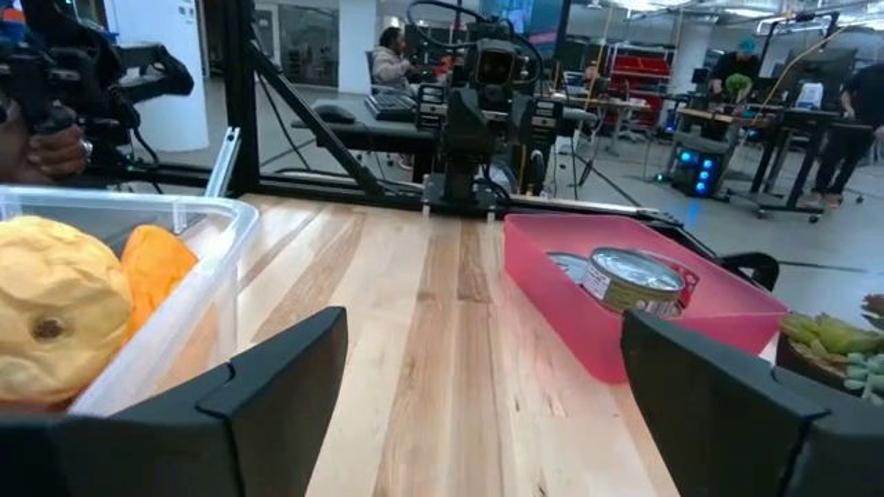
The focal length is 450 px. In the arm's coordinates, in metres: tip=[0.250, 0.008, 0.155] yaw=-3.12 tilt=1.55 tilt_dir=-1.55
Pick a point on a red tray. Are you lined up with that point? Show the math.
Red tray: at (557, 296)
Where the gripper would land if lowered vertically: below the image
Gap right in the image ≈ 0.114 m
Gap up in the image ≈ 0.294 m
Image right, in the arm's axes = (cos(yaw), sin(yaw)) = (cos(-3.12), sin(-3.12)) = (-1.000, -0.022)
Image up, in the arm's axes = (-sin(yaw), cos(yaw)) = (0.022, -1.000)
Move = gap right × image right + gap up × image up = 0.114 × (-1.000, -0.022) + 0.294 × (0.022, -1.000) = (-0.108, -0.297) m
Target = tip + move = (0.250, 0.008) + (-0.108, -0.297) = (0.142, -0.289) m
Length of the move = √((-0.108)² + (-0.297)²) = 0.316 m
Lined up (within 0.02 m)? 0.316 ≥ 0.02, so no
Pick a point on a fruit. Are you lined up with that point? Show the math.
Fruit: at (65, 294)
Where the gripper would land if lowered vertically: below the image
Gap right in the image ≈ -0.137 m
Gap up in the image ≈ 0.040 m
Image right, in the arm's axes = (cos(yaw), sin(yaw)) = (cos(-3.12), sin(-3.12)) = (-1.000, -0.022)
Image up, in the arm's axes = (-sin(yaw), cos(yaw)) = (0.022, -1.000)
Move = gap right × image right + gap up × image up = -0.137 × (-1.000, -0.022) + 0.040 × (0.022, -1.000) = (0.138, -0.037) m
Target = tip + move = (0.250, 0.008) + (0.138, -0.037) = (0.388, -0.029) m
Length of the move = √(0.138² + (-0.037)²) = 0.143 m
Lined up (within 0.02 m)? 0.143 ≥ 0.02, so no
